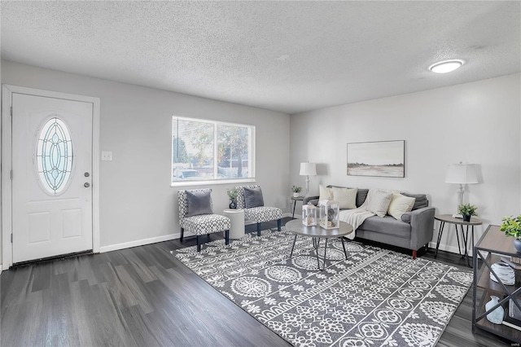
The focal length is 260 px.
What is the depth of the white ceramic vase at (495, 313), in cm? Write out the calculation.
Opposite edges: (494, 295), (494, 323)
Real span ~ 20.9 cm
Apparent span = 323 - 295 = 28 px
Depth = focal length * real span / apparent span = 260 * 20.9 / 28 = 194.1 cm
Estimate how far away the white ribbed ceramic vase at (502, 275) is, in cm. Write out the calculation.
Opposite edges: (489, 274), (515, 274)
Real span ~ 18.9 cm
Apparent span = 515 - 489 = 26 px
Depth = focal length * real span / apparent span = 260 * 18.9 / 26 = 189.0 cm
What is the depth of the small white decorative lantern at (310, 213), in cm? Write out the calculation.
Opposite edges: (309, 203), (309, 226)
Real span ~ 29.1 cm
Apparent span = 226 - 203 = 23 px
Depth = focal length * real span / apparent span = 260 * 29.1 / 23 = 329.0 cm
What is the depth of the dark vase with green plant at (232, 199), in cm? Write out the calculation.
Opposite edges: (231, 189), (234, 209)
Real span ~ 35.6 cm
Apparent span = sqrt((234 - 231)**2 + (209 - 189)**2) = 20 px
Depth = focal length * real span / apparent span = 260 * 35.6 / 20 = 462.8 cm
